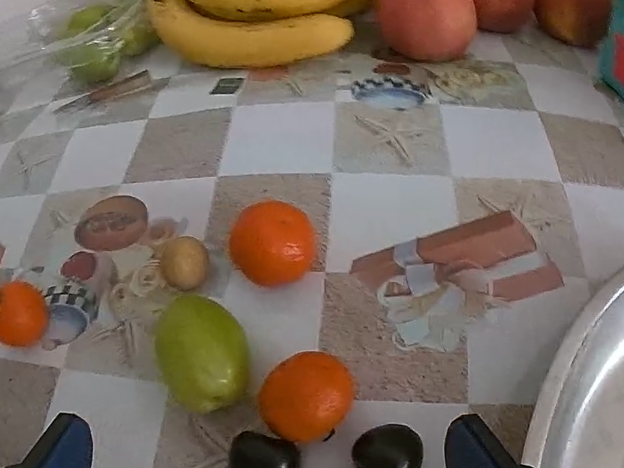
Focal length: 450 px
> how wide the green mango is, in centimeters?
I'd put it at 3.8 centimeters.
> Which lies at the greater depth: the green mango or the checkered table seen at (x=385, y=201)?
That's the checkered table.
